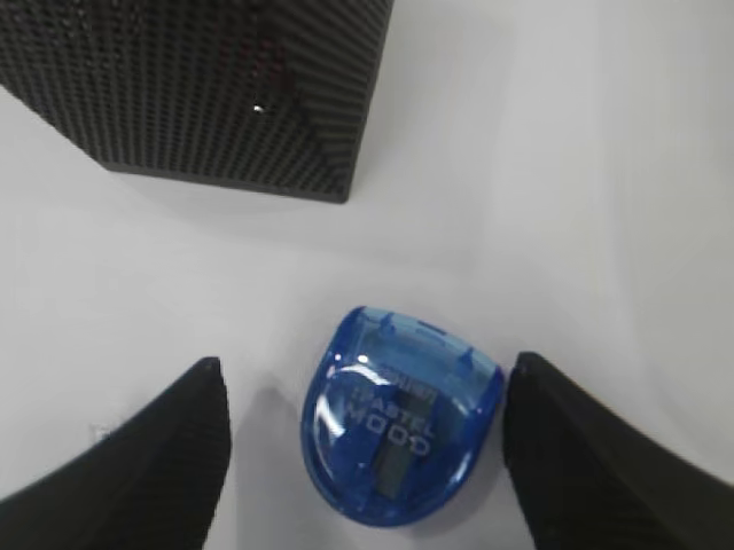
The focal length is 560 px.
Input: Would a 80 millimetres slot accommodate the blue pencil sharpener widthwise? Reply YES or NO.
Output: YES
